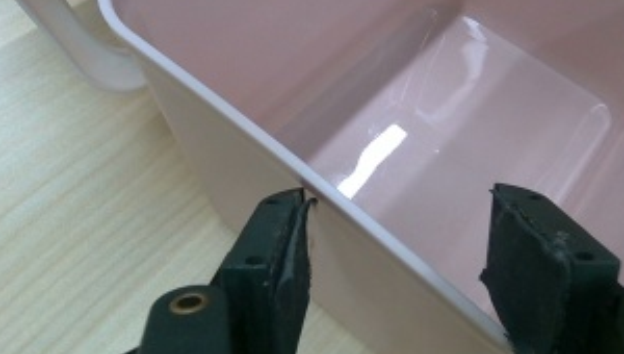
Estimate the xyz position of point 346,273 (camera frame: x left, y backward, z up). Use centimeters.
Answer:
(-1.0, -12.7, -2.7)

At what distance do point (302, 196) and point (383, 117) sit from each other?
0.17 meters

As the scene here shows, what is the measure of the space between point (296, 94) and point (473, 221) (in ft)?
0.38

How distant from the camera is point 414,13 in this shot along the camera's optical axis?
0.28m

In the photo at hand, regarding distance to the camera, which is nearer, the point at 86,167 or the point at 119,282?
the point at 119,282

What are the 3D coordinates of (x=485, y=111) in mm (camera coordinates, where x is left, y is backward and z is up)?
(-103, -257, 39)

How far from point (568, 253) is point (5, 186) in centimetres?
25.7

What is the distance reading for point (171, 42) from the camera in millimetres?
158

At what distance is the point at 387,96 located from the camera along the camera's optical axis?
263 mm

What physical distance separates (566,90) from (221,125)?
0.24m

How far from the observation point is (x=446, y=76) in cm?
26.9

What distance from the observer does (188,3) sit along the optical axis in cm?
15.3

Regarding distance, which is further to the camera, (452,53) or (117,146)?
(452,53)

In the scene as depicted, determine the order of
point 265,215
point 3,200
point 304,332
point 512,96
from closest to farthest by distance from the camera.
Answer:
point 265,215 < point 304,332 < point 3,200 < point 512,96

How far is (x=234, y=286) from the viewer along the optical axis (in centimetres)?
7.1

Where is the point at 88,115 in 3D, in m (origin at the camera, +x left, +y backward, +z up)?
(0.119, -0.259, 0.033)

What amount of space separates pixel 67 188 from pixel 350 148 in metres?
0.14

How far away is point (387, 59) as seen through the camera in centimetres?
27.5

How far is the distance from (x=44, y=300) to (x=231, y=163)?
0.13 metres

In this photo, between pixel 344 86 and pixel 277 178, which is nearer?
pixel 277 178

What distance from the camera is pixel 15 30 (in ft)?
0.95

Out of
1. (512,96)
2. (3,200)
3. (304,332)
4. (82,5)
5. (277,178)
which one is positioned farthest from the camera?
(82,5)

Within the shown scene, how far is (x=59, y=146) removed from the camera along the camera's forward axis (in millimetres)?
250
